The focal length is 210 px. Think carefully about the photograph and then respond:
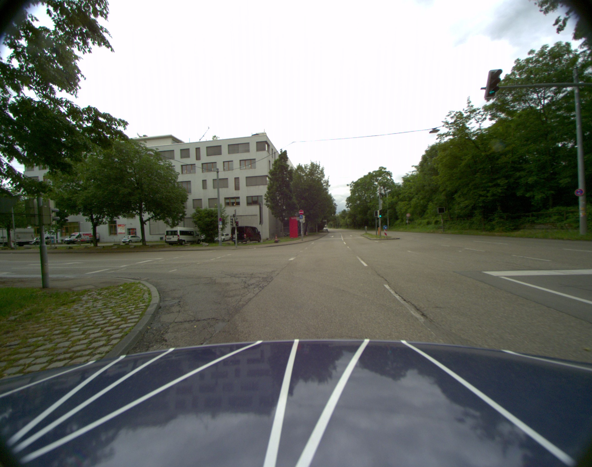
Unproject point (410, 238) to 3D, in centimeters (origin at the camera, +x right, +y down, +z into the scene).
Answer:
(1179, 29, 2156)

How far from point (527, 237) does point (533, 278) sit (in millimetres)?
14201

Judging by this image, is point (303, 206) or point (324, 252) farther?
point (303, 206)

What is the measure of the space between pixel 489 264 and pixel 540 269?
1175mm

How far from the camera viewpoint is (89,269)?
1327cm

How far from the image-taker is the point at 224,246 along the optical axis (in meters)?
24.2

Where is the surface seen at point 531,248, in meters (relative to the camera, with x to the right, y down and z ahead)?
(11.96, 0.67, 10.62)

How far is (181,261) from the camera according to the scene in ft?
47.3

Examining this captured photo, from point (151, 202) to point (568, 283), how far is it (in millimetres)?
32640

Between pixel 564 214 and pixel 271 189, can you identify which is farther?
pixel 271 189

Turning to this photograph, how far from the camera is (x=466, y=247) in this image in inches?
493

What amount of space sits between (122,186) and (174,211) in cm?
618

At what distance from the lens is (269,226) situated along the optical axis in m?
41.5

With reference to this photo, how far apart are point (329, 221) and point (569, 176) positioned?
59.1 metres

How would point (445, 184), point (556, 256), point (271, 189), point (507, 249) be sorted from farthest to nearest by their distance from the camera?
point (271, 189) > point (445, 184) > point (507, 249) > point (556, 256)

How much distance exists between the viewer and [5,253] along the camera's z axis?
2631 centimetres

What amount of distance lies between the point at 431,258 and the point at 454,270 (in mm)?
2780

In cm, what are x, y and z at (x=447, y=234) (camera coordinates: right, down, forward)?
(1747, -13, 2411)

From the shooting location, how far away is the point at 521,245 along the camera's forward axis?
11.9 metres

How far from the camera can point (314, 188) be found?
3806cm

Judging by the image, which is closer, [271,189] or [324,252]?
[324,252]

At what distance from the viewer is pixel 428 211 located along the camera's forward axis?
39.5 m

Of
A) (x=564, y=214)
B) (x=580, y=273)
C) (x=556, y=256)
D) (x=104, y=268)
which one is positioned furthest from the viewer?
(x=564, y=214)
